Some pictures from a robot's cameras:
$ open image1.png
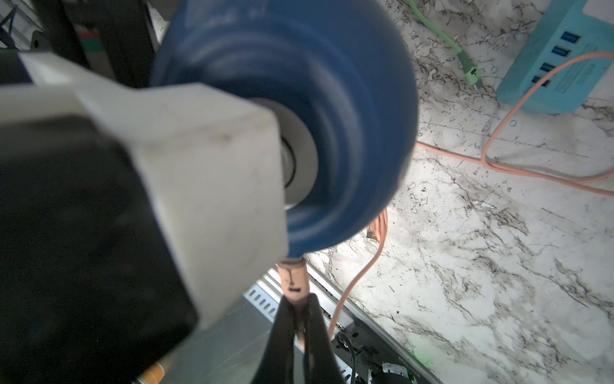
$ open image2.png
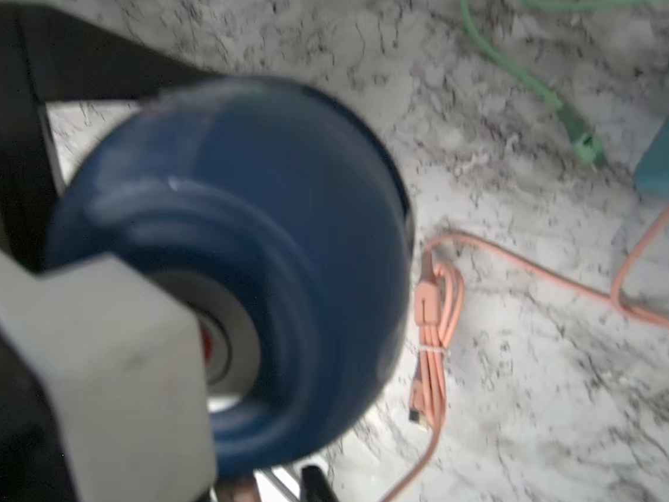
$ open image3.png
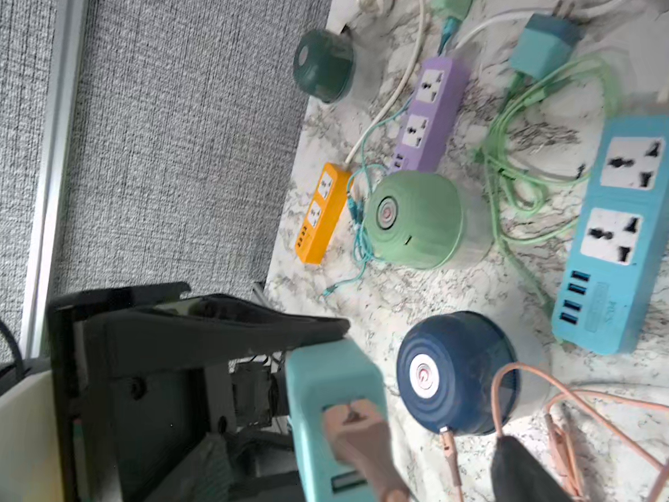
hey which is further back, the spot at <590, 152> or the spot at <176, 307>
the spot at <590, 152>
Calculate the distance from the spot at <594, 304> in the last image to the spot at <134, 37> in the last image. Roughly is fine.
76 cm
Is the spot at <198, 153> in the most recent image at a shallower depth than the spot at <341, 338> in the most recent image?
no
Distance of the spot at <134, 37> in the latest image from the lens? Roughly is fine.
67 cm
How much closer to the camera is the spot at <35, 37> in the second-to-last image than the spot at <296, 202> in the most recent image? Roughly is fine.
68 cm
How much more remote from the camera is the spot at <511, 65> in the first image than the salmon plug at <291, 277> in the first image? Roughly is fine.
12 cm
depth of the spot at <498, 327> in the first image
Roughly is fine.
28 cm
